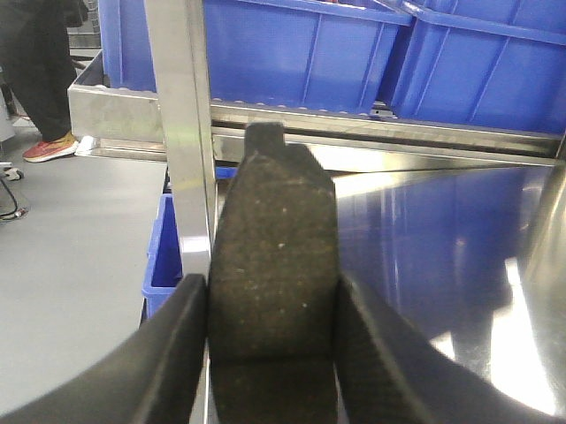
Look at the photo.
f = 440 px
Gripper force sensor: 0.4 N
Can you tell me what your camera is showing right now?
A dark gripper is in front of a metal frame, with blue plastic containers behind it, a shiny dark blue surface to the right and part of a person with a colourful shoe at the upper left.
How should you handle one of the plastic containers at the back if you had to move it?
Grip it firmly by the rim and keep it level so that anything inside doesn't spill.
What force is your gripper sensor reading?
My gripper force sensor is reading 0.4 N.
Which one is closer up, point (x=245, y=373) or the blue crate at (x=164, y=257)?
point (x=245, y=373)
